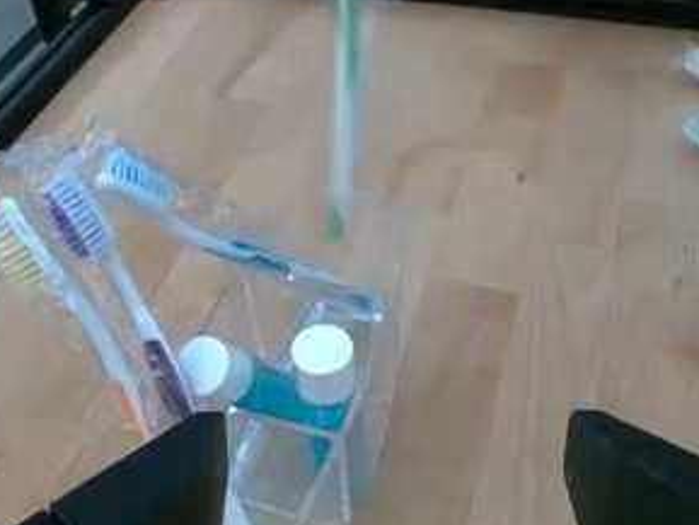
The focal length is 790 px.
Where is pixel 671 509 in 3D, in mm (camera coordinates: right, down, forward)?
(33, 25, 80)

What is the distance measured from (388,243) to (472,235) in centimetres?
4.8

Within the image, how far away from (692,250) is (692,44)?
20.3 centimetres

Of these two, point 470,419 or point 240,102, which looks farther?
point 240,102

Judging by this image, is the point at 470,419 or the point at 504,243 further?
the point at 504,243

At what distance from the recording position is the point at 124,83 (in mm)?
565

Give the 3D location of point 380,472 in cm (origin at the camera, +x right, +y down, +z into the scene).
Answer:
(1.4, 9.4, 34.6)

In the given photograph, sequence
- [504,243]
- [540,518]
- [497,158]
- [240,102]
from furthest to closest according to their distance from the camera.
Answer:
[240,102]
[497,158]
[504,243]
[540,518]

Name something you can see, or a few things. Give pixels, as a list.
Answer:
- green toothbrush (344, 56)

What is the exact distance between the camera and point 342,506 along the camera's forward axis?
331mm

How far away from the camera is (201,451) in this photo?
0.090 metres

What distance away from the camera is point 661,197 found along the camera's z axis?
0.458m

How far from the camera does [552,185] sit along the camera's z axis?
471mm

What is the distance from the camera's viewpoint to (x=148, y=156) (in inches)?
19.96

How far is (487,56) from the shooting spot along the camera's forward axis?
1.848ft

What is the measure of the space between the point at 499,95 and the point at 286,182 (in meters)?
0.160

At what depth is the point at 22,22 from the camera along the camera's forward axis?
7.627 feet

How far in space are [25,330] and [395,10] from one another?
37.0cm
